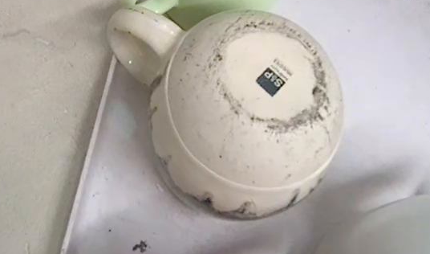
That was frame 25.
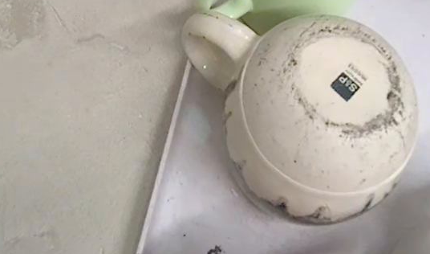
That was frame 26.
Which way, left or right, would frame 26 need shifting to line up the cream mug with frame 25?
left
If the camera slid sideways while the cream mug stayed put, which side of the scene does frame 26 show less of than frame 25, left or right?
right
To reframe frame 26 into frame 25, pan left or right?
right
